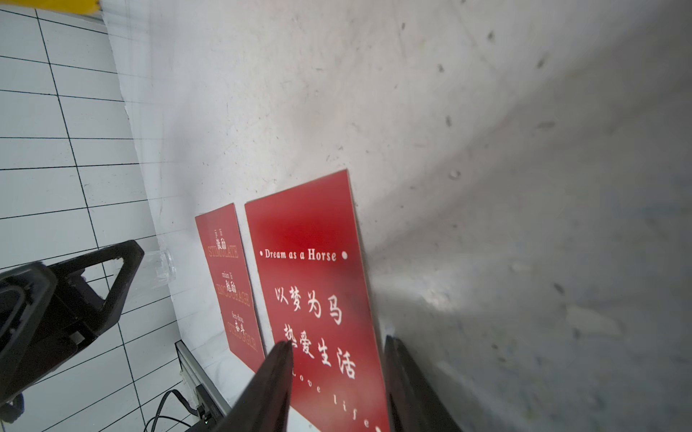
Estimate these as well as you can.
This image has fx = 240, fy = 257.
To line up with the red postcard @ 217,224, the gripper must shift left.
Looking through the camera, the red postcard @ 217,224 is about 21.8cm away.
